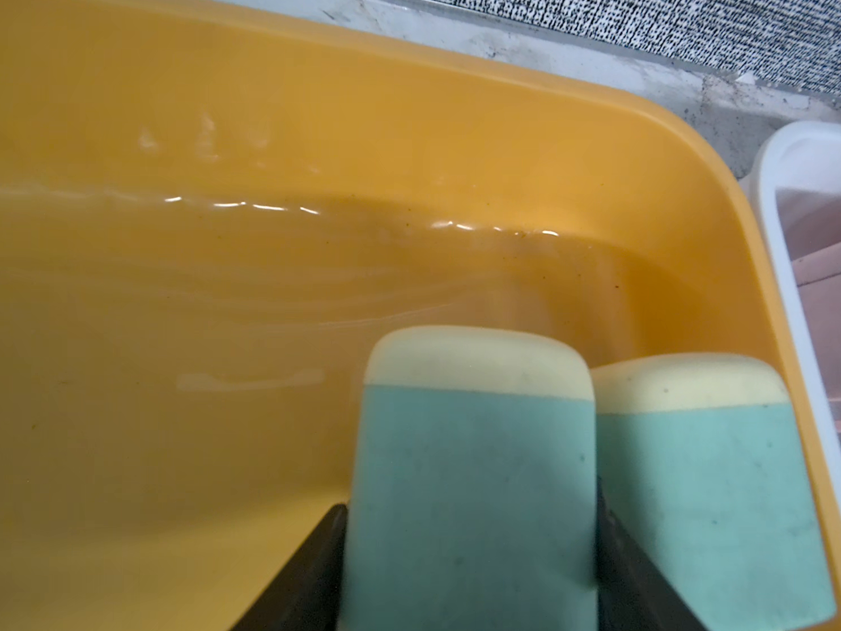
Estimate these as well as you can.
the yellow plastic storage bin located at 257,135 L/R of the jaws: left
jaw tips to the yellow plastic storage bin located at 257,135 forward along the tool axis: 8 cm
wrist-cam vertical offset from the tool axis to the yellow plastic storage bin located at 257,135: 8 cm up
